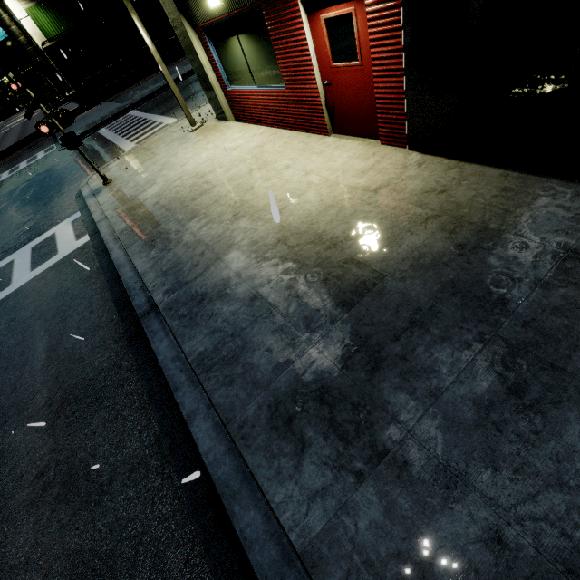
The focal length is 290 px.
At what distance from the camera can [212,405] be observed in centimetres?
321

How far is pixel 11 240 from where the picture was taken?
412 inches

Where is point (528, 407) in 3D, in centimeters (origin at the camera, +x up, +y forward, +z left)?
(-92, 228, -188)

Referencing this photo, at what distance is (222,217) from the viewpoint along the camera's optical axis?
582 cm

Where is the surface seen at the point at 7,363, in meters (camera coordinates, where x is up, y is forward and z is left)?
(-1.42, 5.56, 5.41)

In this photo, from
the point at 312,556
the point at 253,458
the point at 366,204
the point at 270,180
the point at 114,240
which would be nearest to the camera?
the point at 312,556

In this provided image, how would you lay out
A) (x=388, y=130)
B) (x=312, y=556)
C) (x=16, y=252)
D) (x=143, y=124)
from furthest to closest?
(x=143, y=124)
(x=16, y=252)
(x=388, y=130)
(x=312, y=556)

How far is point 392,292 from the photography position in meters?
3.37

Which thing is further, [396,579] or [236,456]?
[236,456]

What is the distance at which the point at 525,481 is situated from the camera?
2025mm

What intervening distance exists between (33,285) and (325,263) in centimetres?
783

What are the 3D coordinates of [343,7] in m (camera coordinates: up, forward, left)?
(4.55, 4.67, -0.87)

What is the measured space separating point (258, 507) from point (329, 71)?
7031 millimetres

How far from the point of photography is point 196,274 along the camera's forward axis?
4898 mm

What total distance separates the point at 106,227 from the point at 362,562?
830 centimetres

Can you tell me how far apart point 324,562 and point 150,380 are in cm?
298

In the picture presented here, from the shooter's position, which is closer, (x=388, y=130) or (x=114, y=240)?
(x=388, y=130)

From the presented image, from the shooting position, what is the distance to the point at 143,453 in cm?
343

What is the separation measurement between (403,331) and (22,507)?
497 cm

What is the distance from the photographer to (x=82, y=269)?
23.2 feet

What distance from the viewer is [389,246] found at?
385 centimetres

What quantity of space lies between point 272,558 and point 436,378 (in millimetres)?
1964

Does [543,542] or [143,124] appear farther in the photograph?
[143,124]
